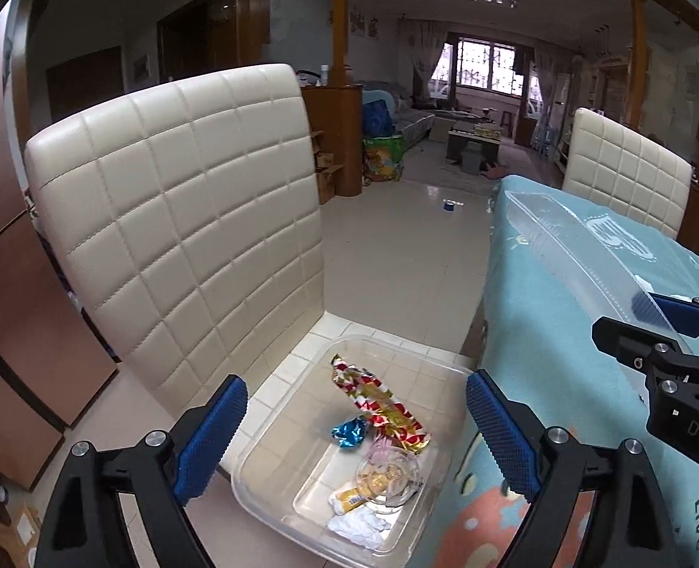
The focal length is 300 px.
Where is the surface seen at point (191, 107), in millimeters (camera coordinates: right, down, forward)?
(-182, -203, 268)

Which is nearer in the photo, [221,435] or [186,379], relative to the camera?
[221,435]

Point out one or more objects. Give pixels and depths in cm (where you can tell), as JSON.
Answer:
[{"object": "clear plastic bin", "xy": [278, 459]}, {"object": "blue foil scrap", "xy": [349, 432], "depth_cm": 41.5}, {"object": "clear cup", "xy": [388, 481]}]

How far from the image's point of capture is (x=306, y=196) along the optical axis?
0.465m

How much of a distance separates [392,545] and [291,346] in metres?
0.404

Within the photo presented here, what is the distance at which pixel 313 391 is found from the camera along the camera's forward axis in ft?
1.253

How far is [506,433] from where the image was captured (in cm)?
7.4

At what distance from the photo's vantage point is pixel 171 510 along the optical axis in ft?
0.138

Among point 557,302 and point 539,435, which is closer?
point 539,435

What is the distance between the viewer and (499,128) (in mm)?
2764

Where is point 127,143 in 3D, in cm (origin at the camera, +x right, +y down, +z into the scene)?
(-21.9, -14.0, 21.4)

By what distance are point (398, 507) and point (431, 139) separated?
454.5cm

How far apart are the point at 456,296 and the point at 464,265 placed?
0.939 ft

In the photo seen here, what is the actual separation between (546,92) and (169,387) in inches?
239.20

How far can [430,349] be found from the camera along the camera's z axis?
1.927ft

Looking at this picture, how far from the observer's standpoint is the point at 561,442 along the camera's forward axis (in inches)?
2.36

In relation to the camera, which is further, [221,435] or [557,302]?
[557,302]

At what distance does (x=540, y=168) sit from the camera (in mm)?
3351
